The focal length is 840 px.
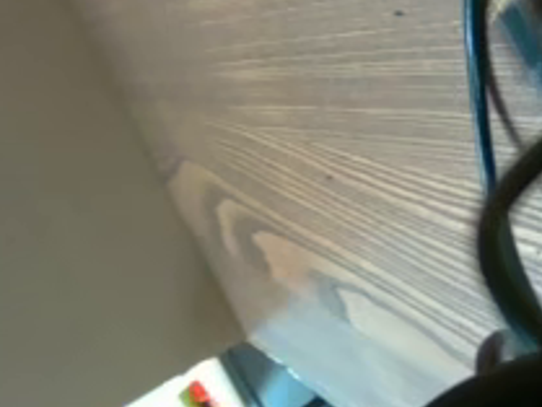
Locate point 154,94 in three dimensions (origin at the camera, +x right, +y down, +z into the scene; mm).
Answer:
(-90, -87, 684)

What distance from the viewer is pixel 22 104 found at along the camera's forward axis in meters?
0.763

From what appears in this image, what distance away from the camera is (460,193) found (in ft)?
1.101

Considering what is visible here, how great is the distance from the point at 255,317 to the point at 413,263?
0.411 m

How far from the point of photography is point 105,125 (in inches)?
31.23

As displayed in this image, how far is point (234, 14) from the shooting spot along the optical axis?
0.444 m

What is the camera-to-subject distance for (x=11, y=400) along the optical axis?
80.8cm

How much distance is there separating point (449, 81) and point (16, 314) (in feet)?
1.945

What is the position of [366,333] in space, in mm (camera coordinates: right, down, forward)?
(64, 84, 540)

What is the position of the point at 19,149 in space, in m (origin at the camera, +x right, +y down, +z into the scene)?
(-0.218, -0.048, 0.768)

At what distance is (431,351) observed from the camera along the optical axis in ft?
1.498

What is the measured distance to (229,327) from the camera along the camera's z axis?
881mm

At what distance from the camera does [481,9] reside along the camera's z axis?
259 mm

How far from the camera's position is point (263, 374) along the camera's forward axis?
2.301 meters

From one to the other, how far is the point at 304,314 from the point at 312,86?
0.283 meters

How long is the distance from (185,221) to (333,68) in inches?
19.00

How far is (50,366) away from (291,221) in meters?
0.372
